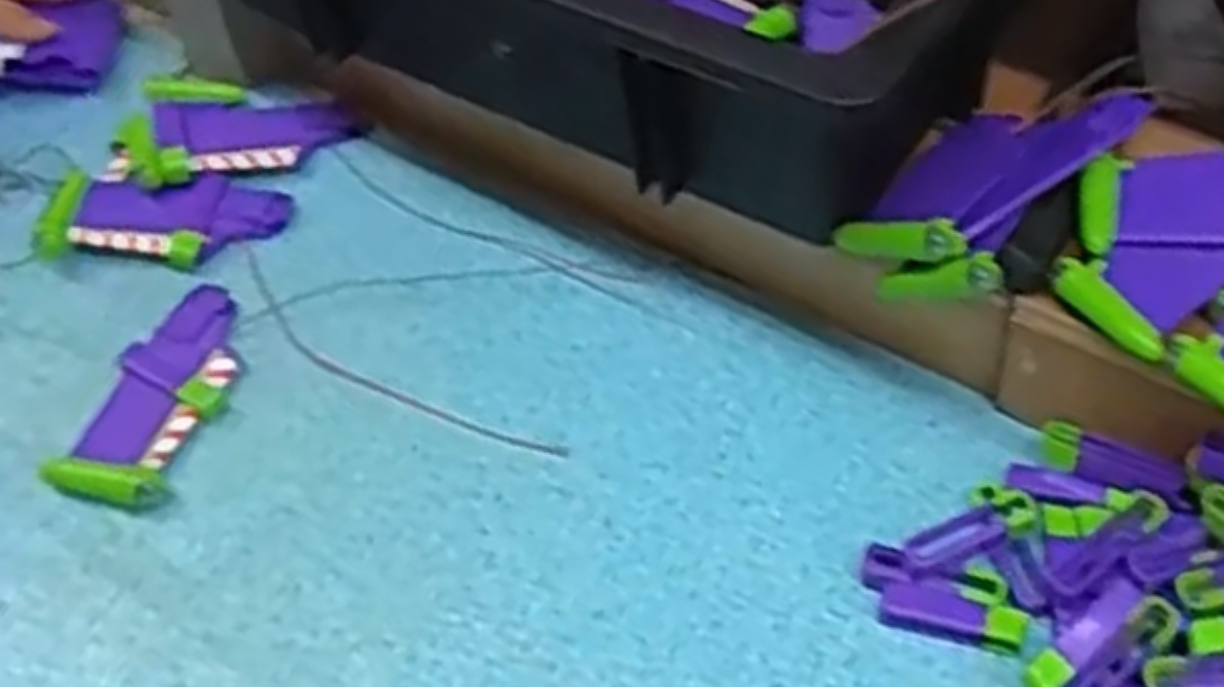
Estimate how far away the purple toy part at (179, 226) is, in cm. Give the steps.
Edges: (38, 218), (290, 223)
Real span ≈ 10.0 cm
Span in the image = √((290 - 38)² + (223 - 218)²) = 252 px
Focal length ≈ 1430 px
Depth = focal length × real span / span in the image = 1430 × 10.0 / 252 = 56.7 cm
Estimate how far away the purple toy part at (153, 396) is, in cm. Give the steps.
Edges: (227, 291), (77, 497)
Real span ≈ 9.1 cm
Span in the image = √((227 - 77)² + (497 - 291)²) = 255 px
Depth = focal length × real span / span in the image = 1430 × 9.1 / 255 = 51.0 cm
